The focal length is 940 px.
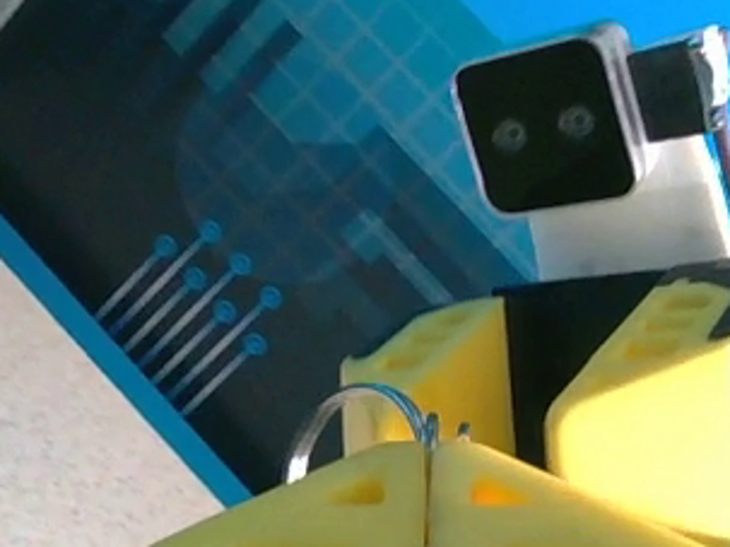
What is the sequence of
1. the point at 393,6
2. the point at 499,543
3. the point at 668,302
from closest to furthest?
1. the point at 499,543
2. the point at 668,302
3. the point at 393,6

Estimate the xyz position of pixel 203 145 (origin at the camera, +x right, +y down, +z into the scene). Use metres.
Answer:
(-0.129, -0.104, 0.757)

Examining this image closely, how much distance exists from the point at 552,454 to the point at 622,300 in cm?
7.7

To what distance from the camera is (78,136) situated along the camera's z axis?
788 millimetres

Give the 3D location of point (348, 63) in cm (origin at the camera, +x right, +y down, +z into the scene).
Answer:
(-1.3, -16.0, 70.3)

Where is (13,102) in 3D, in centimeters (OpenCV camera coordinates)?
(-29.8, -14.6, 79.8)

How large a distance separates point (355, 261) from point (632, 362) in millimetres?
588

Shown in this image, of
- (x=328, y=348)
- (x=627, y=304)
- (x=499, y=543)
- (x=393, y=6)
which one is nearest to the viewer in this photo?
(x=499, y=543)

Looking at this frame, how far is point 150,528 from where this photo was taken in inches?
28.31

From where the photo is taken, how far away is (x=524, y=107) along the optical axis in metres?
0.228

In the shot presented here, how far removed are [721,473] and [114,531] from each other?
0.592 m

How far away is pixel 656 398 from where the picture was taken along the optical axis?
15.1 centimetres

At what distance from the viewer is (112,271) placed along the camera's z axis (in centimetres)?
81.2

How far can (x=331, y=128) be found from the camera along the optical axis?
28.39 inches

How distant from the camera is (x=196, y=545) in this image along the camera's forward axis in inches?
2.92

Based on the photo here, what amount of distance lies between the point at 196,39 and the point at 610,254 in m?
0.567

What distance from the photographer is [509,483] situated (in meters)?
0.084

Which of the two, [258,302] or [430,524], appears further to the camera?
[258,302]

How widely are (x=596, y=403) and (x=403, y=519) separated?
0.080 metres

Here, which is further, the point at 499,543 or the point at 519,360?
the point at 519,360

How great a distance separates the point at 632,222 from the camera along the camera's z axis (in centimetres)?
22.9

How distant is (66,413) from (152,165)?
204mm

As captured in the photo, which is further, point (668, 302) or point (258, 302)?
point (258, 302)
